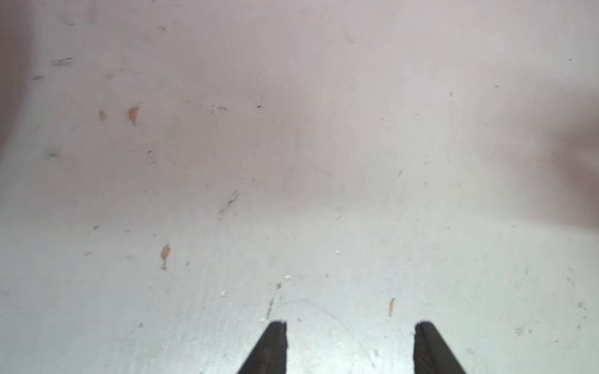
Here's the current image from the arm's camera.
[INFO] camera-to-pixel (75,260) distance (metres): 0.17
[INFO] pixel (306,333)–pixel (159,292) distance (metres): 0.07
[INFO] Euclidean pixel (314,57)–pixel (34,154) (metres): 0.13
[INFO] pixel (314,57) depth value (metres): 0.19
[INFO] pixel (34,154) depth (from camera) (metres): 0.17
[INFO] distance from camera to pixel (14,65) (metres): 0.16
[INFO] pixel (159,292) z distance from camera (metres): 0.18
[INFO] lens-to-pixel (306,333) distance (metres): 0.19
